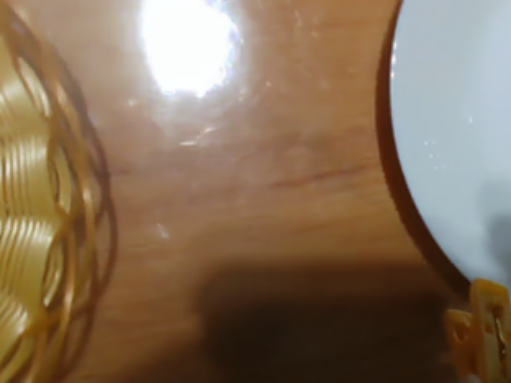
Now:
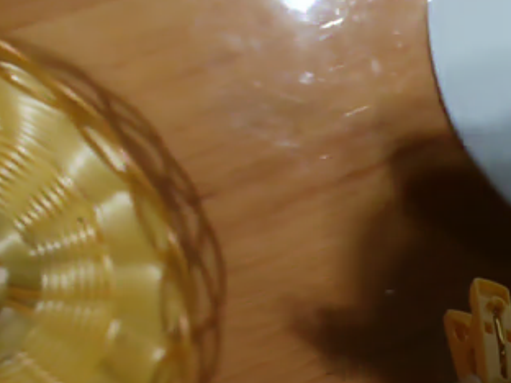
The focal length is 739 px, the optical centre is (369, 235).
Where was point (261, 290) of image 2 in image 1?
[152, 284]
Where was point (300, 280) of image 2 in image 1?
[197, 282]
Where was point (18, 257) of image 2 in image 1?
out of view
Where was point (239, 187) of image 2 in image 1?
[157, 171]
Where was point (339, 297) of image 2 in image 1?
[234, 307]
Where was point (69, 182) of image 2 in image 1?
out of view
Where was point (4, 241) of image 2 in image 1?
out of view
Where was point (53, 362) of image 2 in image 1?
out of view
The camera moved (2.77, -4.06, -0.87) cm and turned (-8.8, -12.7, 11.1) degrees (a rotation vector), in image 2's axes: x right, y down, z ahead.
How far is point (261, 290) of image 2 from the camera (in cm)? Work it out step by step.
In image 1: (152, 284)
Lens distortion: small
Without the rotation = (152, 284) rotated by (8.8, 12.7, -11.1) degrees = (323, 195)
Parallax in y = 195 - 290 = -95 px
Pixels from centre = 195 - 235 = -40 px
Depth = (focal length * move down - pixels from centre * move ahead) / parallax = (739 * (-4.06) - (-40) * (-0.87)) / (-95) = (-3000.34 - 34.8) / (-95) = -3035.14 / (-95) = 31.9 cm
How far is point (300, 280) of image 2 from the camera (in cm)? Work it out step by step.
In image 1: (197, 282)
Lens distortion: small
Without the rotation = (197, 282) rotated by (8.8, 12.7, -11.1) degrees = (364, 185)
Parallax in y = 185 - 280 = -95 px
Pixels from centre = 185 - 235 = -50 px
Depth = (focal length * move down - pixels from centre * move ahead) / parallax = (739 * (-4.06) - (-50) * (-0.87)) / (-95) = (-3000.34 - 43.5) / (-95) = -3043.84 / (-95) = 32.0 cm
